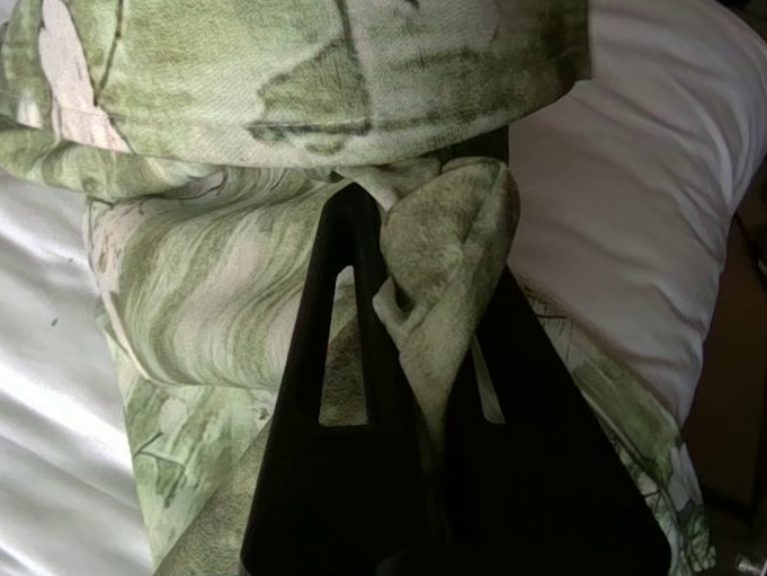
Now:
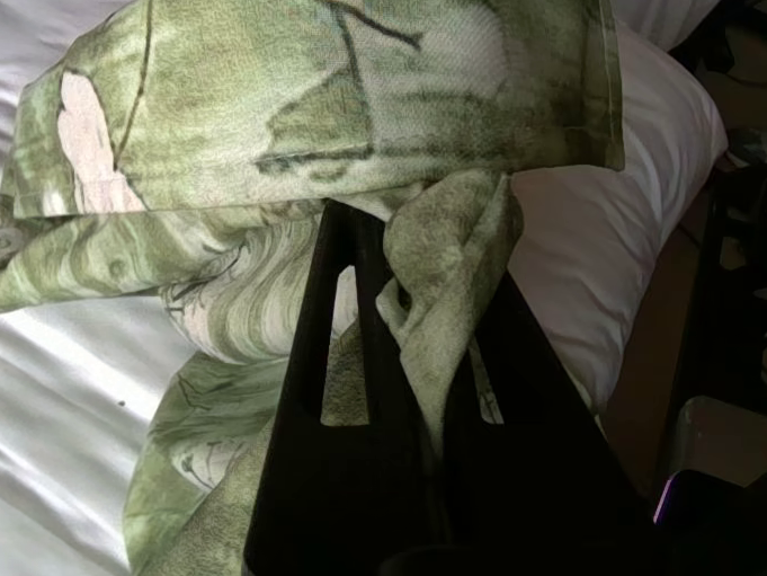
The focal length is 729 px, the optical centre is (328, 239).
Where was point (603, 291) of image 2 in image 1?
[681, 297]
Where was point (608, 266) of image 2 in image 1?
[685, 267]
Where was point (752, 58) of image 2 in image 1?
out of view
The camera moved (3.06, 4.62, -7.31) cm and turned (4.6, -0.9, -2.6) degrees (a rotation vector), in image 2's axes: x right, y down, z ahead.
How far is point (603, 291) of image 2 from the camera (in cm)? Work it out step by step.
Same point in image 1: (681, 297)
Lens distortion: small
Without the rotation = (681, 297) rotated by (-4.6, 0.9, 2.6) degrees = (695, 374)
Disparity in x = 695 − 603 = 92 px
Pixels from centre = 695 − 328 = 367 px
Depth = (focal length × move right − pixels from centre × move ahead) / disparity = (729 × 3.06 − 367 × (-7.31)) / 92 = (2230.74 − (-2682.77)) / 92 = 4913.51 / 92 = 53.4 cm
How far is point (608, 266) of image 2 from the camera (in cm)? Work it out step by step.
Same point in image 1: (685, 267)
Lens distortion: small
Without the rotation = (685, 267) rotated by (-4.6, 0.9, 2.6) degrees = (699, 343)
Disparity in x = 699 − 608 = 91 px
Pixels from centre = 699 − 328 = 371 px
Depth = (focal length × move right − pixels from centre × move ahead) / disparity = (729 × 3.06 − 371 × (-7.31)) / 91 = (2230.74 − (-2712.01)) / 91 = 4942.75 / 91 = 54.3 cm
